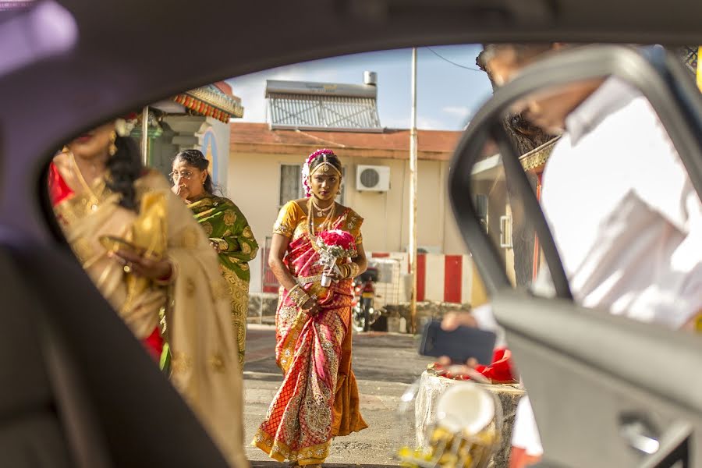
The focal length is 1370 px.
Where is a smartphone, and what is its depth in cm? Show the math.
Position in the image: (458, 343)
Edge pixels: (422, 338), (494, 348)
Size in pixels = √((494 − 422)² + (348 − 338)²) = 73 px
True size ≈ 14.8 cm
Distance from the camera = focal length × true size / size in pixels = 1370 × 14.8 / 73 = 277.8 cm
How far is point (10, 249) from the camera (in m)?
2.492
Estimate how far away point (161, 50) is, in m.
2.471
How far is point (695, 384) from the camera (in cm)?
234.1
